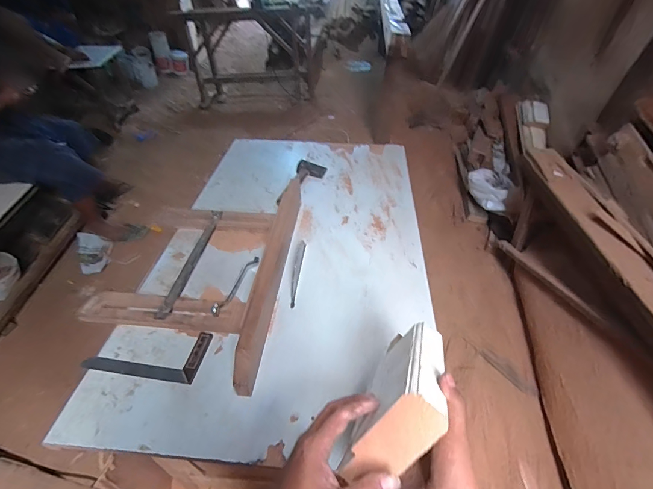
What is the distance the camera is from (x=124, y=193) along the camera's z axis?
220.2 centimetres

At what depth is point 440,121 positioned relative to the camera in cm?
230.5

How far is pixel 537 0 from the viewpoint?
193.1 centimetres

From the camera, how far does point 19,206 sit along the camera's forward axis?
151.0 cm

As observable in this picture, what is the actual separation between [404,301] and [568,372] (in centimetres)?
88.9

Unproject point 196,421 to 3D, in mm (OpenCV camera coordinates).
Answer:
(-240, 327, 629)

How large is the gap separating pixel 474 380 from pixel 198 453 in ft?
3.959

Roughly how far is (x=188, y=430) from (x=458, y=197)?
2000mm

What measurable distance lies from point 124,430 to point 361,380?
1.462 feet

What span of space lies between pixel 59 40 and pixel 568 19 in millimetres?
2704

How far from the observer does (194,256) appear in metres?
0.935

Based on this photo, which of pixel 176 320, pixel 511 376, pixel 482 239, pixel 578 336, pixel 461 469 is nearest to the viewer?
pixel 461 469

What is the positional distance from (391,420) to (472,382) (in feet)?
4.159

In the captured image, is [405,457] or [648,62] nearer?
[405,457]

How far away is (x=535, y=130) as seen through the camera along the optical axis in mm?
1850

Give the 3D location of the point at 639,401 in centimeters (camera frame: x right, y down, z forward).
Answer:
(90.4, 45.5, 98.2)

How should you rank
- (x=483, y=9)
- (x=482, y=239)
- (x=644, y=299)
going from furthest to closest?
1. (x=483, y=9)
2. (x=482, y=239)
3. (x=644, y=299)

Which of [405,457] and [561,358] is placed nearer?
[405,457]

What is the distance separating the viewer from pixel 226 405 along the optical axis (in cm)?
65.0

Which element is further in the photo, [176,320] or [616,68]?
[616,68]

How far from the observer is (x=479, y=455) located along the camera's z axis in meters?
1.218

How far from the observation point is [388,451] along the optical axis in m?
0.357

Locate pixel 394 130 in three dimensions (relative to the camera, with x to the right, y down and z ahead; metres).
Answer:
(0.503, -0.840, 2.499)
